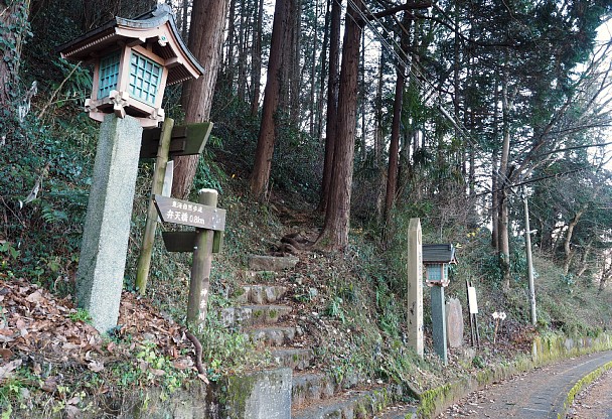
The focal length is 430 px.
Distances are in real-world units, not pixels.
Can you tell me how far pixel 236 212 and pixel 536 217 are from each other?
20.1 metres

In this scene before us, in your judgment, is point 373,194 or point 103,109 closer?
point 103,109

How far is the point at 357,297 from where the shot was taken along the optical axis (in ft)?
24.4

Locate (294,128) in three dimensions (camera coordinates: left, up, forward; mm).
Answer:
(385, 2692, 14227)

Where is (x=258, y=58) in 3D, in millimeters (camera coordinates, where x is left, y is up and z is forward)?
(2070, 6517, 18547)

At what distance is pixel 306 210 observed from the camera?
485 inches

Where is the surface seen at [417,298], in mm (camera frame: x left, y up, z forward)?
(-1890, -1514, 7277)

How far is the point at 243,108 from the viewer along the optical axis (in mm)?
14352

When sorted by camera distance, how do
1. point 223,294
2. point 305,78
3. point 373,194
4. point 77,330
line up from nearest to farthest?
point 77,330
point 223,294
point 373,194
point 305,78

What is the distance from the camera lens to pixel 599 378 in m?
12.4

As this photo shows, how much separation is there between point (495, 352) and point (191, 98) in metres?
9.32

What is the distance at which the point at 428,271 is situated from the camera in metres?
8.38

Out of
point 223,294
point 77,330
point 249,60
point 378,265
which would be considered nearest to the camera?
point 77,330

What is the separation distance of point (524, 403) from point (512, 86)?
37.0 ft

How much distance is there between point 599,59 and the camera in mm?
15023

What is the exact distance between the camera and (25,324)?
3191 millimetres

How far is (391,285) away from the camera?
883 cm

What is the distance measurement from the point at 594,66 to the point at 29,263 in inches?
693

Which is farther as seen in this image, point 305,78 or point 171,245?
point 305,78

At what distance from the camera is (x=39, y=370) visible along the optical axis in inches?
109

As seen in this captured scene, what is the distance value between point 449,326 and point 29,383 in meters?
7.81

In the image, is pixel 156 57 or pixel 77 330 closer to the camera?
pixel 77 330

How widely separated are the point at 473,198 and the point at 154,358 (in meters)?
12.2
